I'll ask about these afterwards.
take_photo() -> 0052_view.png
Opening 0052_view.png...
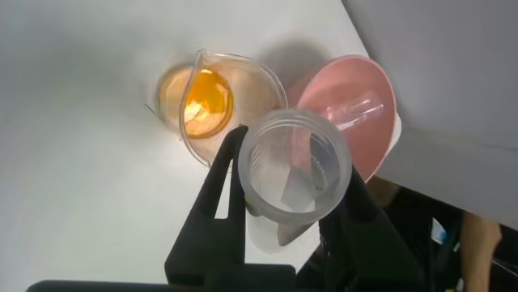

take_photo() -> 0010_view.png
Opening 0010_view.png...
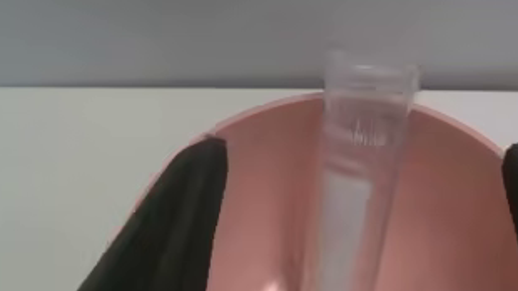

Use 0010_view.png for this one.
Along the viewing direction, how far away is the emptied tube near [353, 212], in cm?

I'd say 21.3 centimetres.

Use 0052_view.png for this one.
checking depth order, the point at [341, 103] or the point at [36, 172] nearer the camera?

Looks like the point at [36, 172].

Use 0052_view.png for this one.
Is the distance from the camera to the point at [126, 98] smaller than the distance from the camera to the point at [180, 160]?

yes

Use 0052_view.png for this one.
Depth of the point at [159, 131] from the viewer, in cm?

Its depth is about 25.7 centimetres.

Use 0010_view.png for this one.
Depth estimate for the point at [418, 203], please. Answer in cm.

21.3 centimetres, roughly.

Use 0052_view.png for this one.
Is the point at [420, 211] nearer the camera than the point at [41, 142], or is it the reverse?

The point at [41, 142] is nearer.

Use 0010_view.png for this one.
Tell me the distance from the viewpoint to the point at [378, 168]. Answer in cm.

21.0 centimetres or so.

